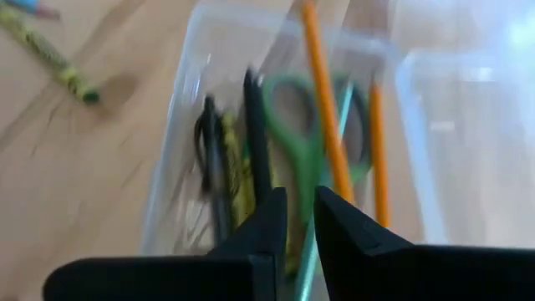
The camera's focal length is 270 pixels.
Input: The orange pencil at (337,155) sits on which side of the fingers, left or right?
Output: Right
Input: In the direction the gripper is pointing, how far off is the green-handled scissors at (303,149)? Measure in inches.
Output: 2.0in
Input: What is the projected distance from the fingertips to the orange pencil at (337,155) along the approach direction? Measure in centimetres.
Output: 4.7cm
